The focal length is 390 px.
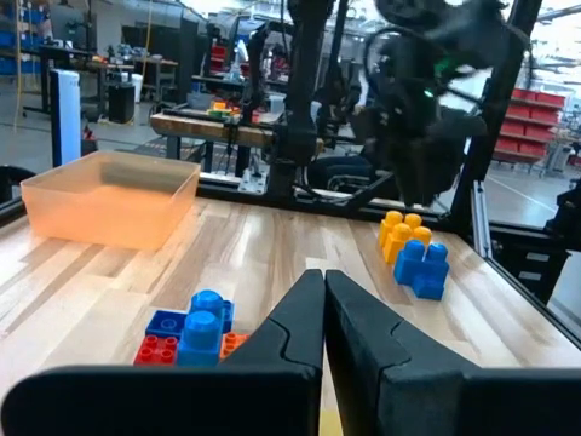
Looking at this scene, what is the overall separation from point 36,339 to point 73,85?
8.524 feet

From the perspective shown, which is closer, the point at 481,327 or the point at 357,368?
the point at 357,368

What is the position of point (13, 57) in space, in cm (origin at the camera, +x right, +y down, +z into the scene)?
(-304.6, -176.6, 428.9)

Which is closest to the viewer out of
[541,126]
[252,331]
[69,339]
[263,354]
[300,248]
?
[263,354]

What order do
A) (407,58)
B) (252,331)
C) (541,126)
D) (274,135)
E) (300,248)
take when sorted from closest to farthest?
(252,331) < (407,58) < (300,248) < (274,135) < (541,126)

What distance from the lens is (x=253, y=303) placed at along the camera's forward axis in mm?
440

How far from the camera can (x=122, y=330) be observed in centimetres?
36.5

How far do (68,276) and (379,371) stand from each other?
456 mm

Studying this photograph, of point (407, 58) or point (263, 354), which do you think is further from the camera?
point (407, 58)

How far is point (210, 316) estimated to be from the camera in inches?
12.02

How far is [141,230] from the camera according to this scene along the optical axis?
0.512 metres

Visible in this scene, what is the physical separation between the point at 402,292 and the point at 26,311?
1.397 ft

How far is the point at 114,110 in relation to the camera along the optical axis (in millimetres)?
4656

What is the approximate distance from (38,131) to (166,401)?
5206 millimetres

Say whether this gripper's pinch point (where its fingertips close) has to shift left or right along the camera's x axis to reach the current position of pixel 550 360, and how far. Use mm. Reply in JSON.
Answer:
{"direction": "right", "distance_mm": 272}

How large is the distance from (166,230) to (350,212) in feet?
1.215

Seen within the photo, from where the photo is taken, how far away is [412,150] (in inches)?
17.97

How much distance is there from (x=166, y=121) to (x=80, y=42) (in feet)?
11.840

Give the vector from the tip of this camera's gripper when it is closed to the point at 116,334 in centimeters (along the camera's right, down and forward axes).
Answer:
(-17.0, 8.7, 24.9)

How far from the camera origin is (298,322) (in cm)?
7.3

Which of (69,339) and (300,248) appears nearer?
(69,339)

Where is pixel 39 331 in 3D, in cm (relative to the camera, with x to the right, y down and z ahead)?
(-22.4, 10.1, 34.6)

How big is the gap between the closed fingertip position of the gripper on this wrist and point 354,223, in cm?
64.3

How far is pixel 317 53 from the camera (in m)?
0.674

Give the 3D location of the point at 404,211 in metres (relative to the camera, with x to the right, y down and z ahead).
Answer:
(0.233, -0.013, 0.798)

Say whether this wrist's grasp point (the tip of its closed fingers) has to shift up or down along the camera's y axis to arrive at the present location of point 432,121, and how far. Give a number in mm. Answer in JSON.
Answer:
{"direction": "up", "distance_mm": 127}

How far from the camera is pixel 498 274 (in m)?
0.619
